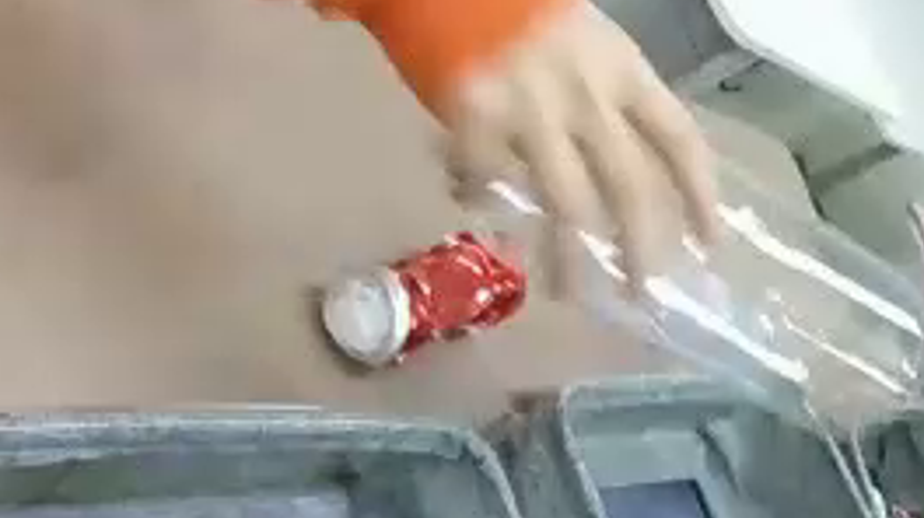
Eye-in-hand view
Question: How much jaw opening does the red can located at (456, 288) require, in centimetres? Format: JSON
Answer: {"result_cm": 4.4}

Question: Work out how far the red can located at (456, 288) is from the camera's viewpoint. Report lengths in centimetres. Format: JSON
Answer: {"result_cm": 64.9}

